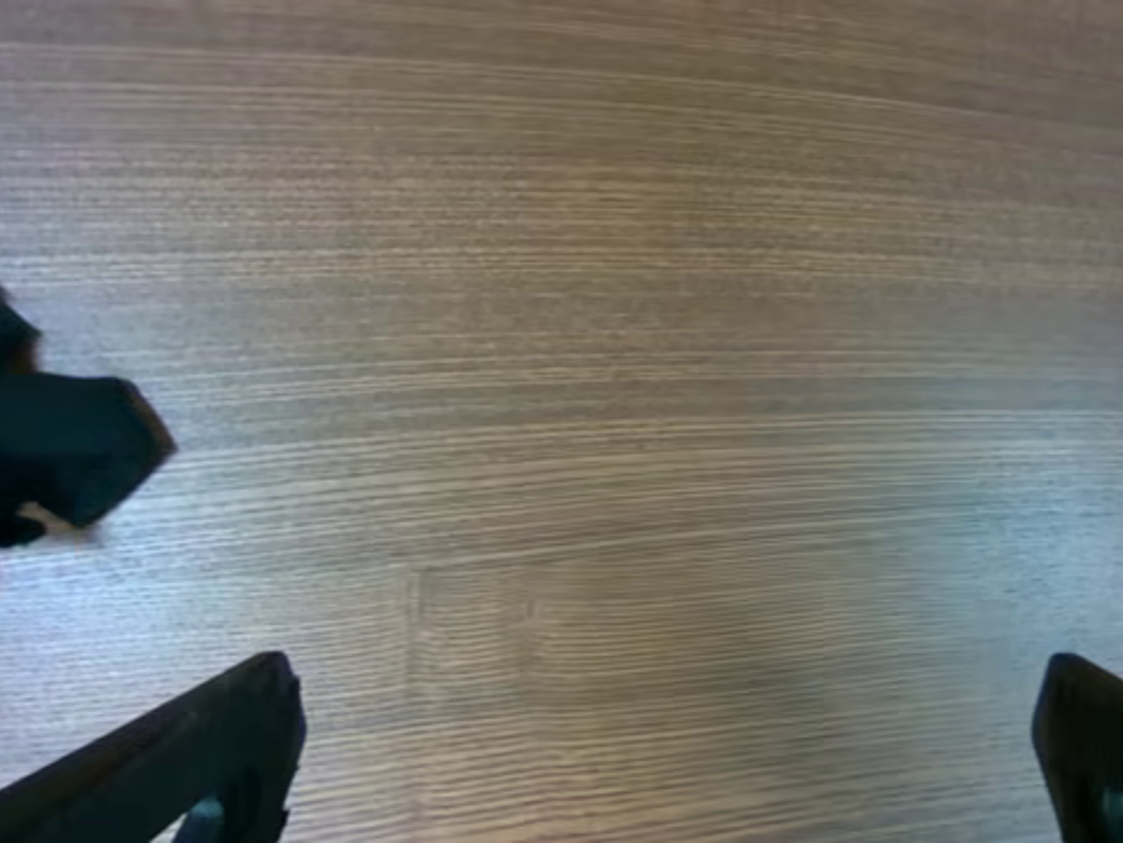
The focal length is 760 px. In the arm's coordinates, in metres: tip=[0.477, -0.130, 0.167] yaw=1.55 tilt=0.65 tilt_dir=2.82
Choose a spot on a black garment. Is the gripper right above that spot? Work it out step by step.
Black garment: pixel (47, 441)
Spot straight below the gripper: (558, 597)
Error right in the picture ~ -0.152 m
Error up in the picture ~ 0.046 m
Picture right, in the arm's axes = (cos(yaw), sin(yaw)) = (cos(1.55), sin(1.55)) = (0.021, 1.000)
Picture up, in the arm's axes = (-sin(yaw), cos(yaw)) = (-1.000, 0.021)
Move = error right * picture right + error up * picture up = -0.152 * (0.021, 1.000) + 0.046 * (-1.000, 0.021) = (-0.049, -0.151) m
New position = tip + move = (0.477, -0.130) + (-0.049, -0.151) = (0.428, -0.281) m
Distance to move = sqrt((-0.049)**2 + (-0.151)**2) = 0.159 m
Lined up (within 0.02 m)? 0.159 >= 0.02, so no
